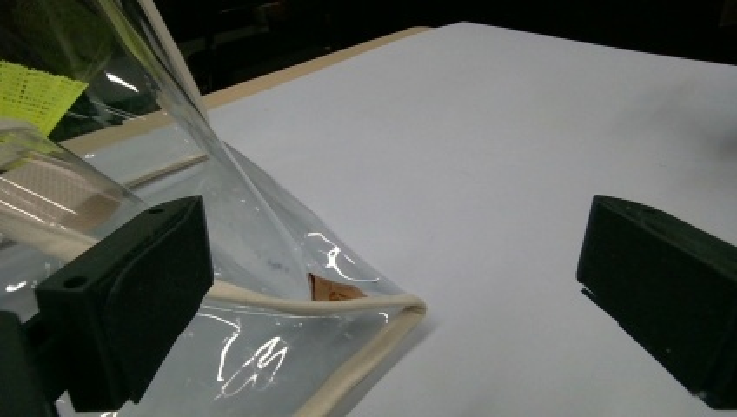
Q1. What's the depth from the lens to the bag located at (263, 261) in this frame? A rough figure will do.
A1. 0.23 m

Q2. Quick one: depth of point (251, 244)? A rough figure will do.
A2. 0.24 m

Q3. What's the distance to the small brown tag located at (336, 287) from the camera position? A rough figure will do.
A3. 0.18 m

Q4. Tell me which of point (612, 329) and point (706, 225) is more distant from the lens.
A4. Point (706, 225)

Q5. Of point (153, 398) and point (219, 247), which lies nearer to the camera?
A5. Point (153, 398)

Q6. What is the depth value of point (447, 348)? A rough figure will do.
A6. 0.18 m

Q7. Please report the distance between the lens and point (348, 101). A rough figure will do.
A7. 0.41 m

